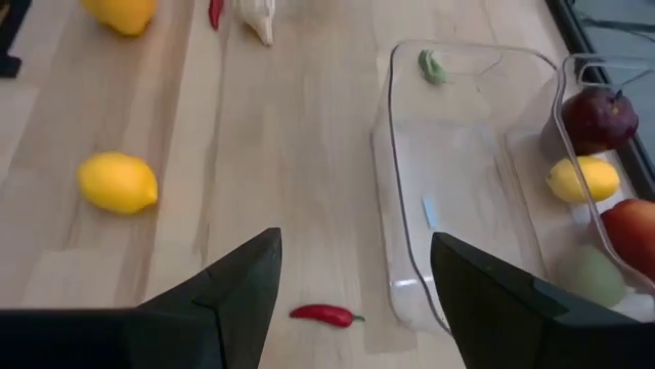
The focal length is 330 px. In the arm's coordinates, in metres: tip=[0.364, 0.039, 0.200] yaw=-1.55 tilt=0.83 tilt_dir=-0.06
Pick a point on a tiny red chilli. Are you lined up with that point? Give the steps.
Tiny red chilli: pixel (335, 316)
Where the gripper would land if lowered straight down: (322, 312)
Gap right in the picture ≈ 0.010 m
Gap up in the picture ≈ -0.003 m
Picture right, in the arm's axes = (cos(yaw), sin(yaw)) = (cos(-1.55), sin(-1.55)) = (0.021, -1.000)
Picture up, in the arm's axes = (-sin(yaw), cos(yaw)) = (1.000, 0.021)
Move = gap right × picture right + gap up × picture up = 0.010 × (0.021, -1.000) + (-0.003) × (1.000, 0.021) = (-0.003, -0.010) m
Goal = tip + move = (0.364, 0.039) + (-0.003, -0.010) = (0.361, 0.029) m
Length of the move = √((-0.003)² + (-0.010)²) = 0.010 m
Lined up (within 0.02 m)? 0.010 < 0.02, so yes
